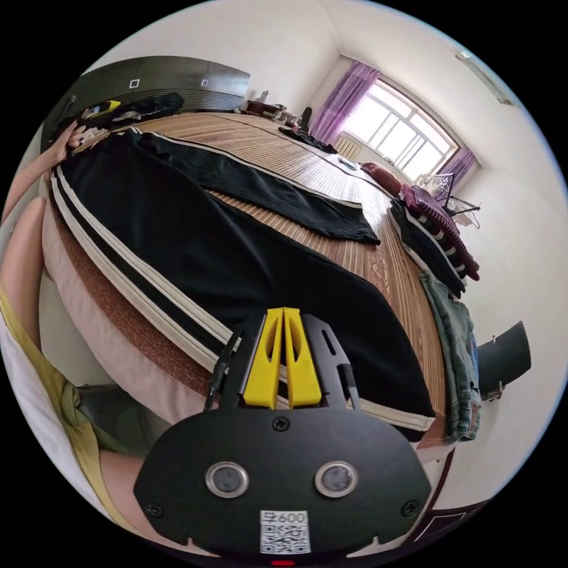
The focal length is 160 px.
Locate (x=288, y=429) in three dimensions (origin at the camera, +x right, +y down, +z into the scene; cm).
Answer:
(0.2, 4.4, 4.1)

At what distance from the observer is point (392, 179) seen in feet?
3.46

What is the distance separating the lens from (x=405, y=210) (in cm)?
48.7

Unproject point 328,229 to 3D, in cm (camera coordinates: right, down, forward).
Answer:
(9.8, -13.0, 33.9)

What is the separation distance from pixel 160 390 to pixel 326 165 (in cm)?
102.5

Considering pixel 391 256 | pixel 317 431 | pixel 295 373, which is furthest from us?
pixel 391 256

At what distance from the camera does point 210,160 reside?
33.1 centimetres

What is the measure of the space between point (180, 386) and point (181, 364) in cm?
2.2

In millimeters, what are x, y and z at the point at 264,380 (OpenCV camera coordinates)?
(-8, 39, 65)

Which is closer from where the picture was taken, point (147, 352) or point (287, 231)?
point (147, 352)

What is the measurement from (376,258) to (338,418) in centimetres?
36.5

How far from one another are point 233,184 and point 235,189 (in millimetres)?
20

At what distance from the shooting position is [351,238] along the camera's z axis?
0.34 meters

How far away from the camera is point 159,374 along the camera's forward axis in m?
0.12

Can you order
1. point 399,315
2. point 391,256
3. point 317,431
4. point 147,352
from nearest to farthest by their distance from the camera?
point 317,431 → point 147,352 → point 399,315 → point 391,256

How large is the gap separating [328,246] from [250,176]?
265 mm

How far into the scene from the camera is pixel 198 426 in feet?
0.13

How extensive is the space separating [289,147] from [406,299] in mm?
878

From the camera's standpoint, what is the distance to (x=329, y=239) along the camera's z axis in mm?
326

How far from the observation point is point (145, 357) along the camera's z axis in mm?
120

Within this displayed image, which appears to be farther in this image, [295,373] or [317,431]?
[295,373]

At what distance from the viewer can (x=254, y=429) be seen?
4.1 cm
